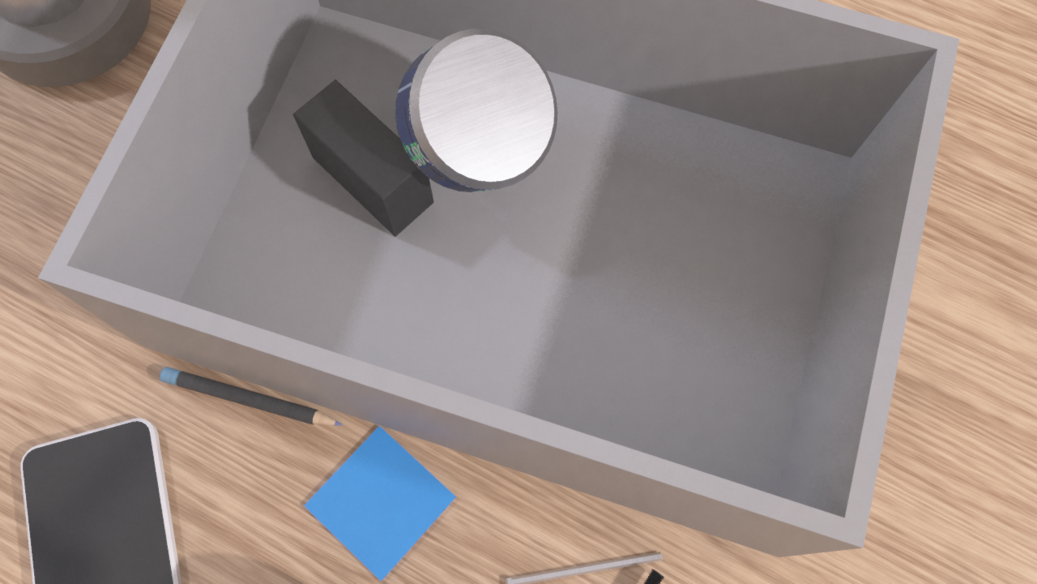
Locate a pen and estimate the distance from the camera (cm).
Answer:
(245, 397), 49.1 cm

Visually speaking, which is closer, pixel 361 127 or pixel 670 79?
pixel 361 127

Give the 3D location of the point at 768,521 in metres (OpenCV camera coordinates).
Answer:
(0.107, 0.098, 0.373)

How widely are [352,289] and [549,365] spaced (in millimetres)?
126

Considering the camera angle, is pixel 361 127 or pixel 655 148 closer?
pixel 361 127

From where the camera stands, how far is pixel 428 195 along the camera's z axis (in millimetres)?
522

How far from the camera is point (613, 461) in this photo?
37.1 cm

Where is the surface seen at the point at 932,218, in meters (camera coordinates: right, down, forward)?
(0.257, -0.045, 0.539)

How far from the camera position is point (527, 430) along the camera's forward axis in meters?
0.37

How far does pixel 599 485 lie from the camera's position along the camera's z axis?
43.7 centimetres

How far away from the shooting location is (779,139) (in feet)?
1.81

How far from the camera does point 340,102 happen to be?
496 millimetres

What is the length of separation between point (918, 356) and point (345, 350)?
1.101 feet

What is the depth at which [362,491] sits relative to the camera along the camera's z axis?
0.48 m

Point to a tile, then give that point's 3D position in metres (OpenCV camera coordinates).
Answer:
(380, 502), at (-0.076, 0.116, 0.479)

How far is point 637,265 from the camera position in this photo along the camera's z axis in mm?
524

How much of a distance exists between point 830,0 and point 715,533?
36.6cm

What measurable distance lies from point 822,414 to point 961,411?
0.12 meters

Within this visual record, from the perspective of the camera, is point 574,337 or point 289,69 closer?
point 574,337
